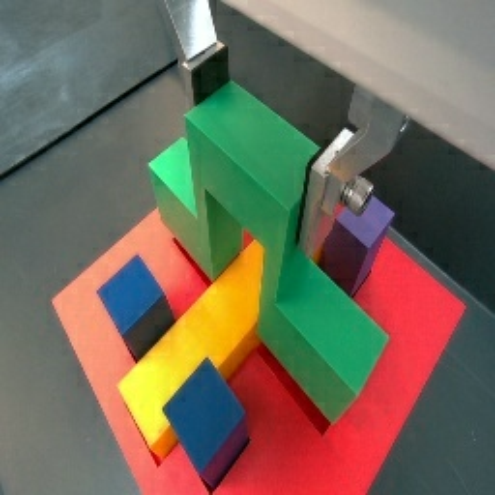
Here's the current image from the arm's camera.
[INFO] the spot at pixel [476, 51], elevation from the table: 24 cm.
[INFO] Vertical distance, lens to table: 27 cm.
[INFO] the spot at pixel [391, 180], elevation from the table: 4 cm.
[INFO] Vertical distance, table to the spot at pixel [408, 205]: 3 cm.
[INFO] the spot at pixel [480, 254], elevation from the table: 3 cm.
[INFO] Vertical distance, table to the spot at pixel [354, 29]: 23 cm.
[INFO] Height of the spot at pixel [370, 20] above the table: 23 cm.
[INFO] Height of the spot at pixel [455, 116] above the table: 23 cm.
